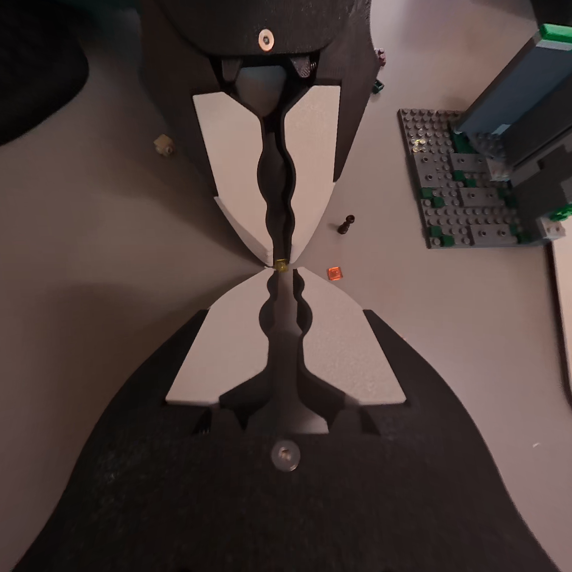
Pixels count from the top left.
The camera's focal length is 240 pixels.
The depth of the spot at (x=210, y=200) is 0.17 m.
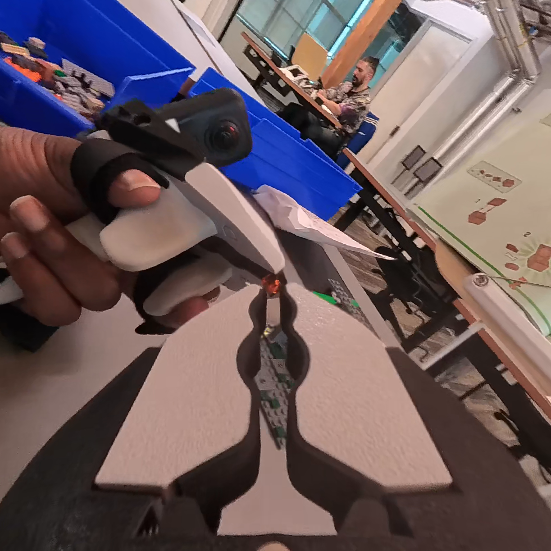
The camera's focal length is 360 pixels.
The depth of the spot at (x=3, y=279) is 0.17 m.
